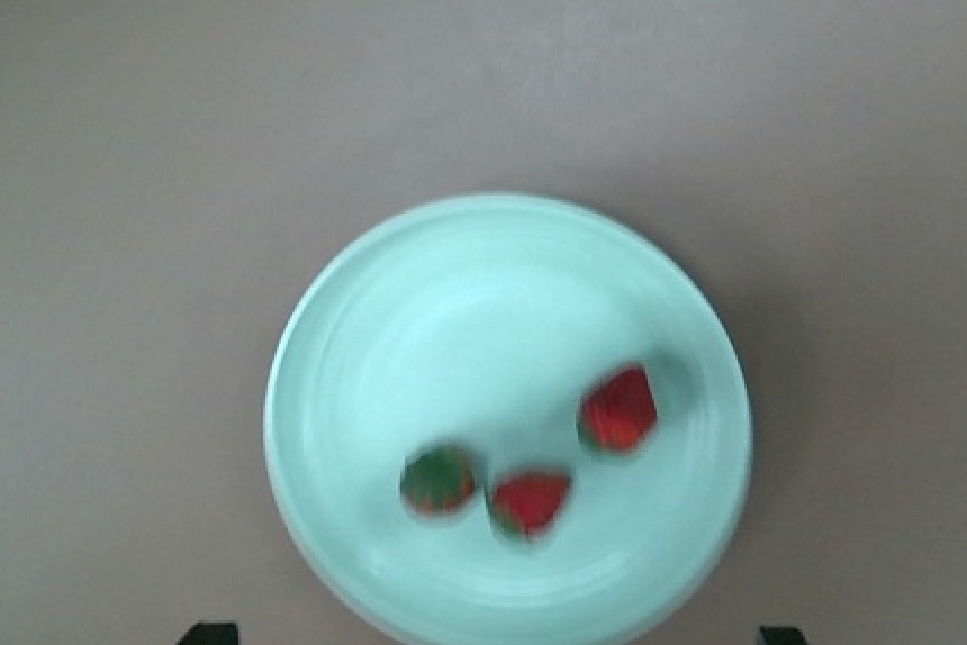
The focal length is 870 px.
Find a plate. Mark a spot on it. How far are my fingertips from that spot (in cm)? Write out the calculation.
Where the fingertips would meet: at (501, 644), depth ≈ 16.4 cm
Plate: at (466, 322), depth ≈ 36.4 cm
Ahead = object depth − fingertip depth = 36.4 − 16.4 = 20.0 cm
Right of the fingertips ≈ -2.7 cm
Down from the fingertips ≈ -5.9 cm
Total distance = √(ahead² + right² + down²) = √(20.0² + (-2.7)² + (-5.9)²) = 21.0 cm
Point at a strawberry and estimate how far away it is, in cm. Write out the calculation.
Position in the image: (617, 412)
Edge pixels: (579, 433), (653, 396)
Apparent size = √((653 − 579)² + (433 − 396)²) = 83 px
Physical size ≈ 3.4 cm
Distance = focal length × physical size ÷ apparent size = 870 × 3.4 ÷ 83 = 35.6 cm
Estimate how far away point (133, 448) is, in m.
0.39
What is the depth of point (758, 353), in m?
0.36
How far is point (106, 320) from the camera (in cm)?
37.8
